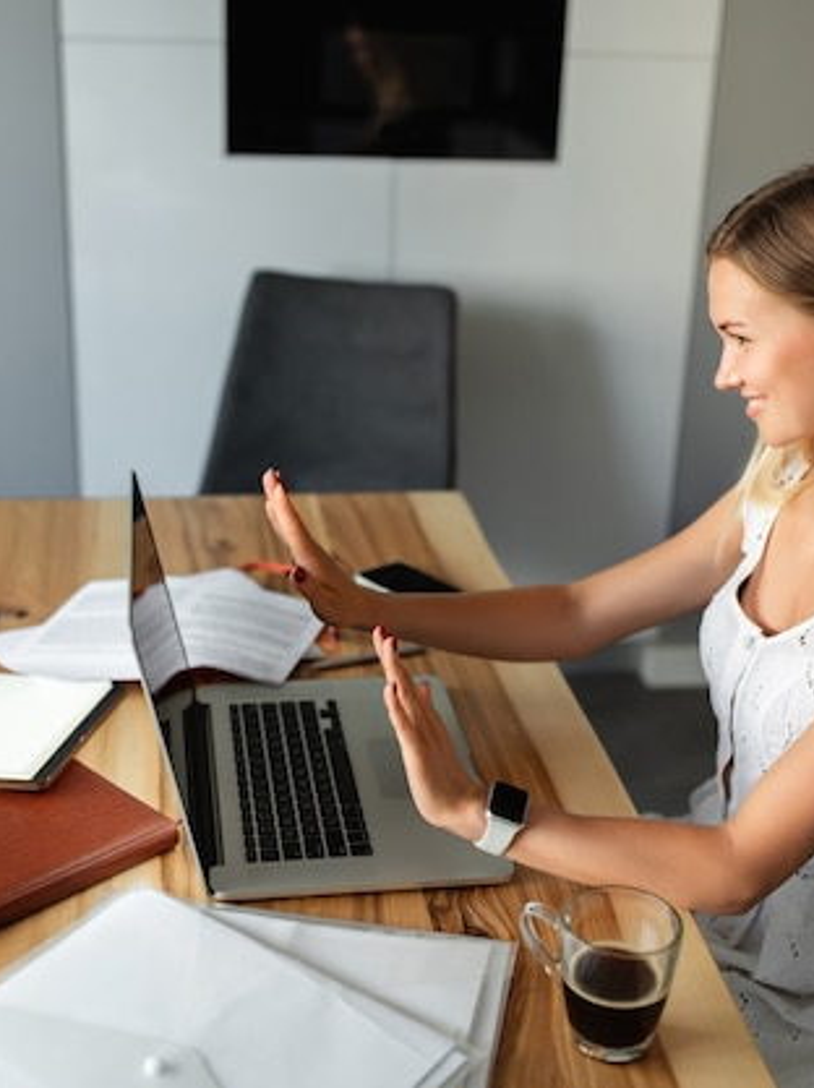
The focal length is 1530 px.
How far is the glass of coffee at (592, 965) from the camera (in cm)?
103.9
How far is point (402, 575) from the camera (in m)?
1.88
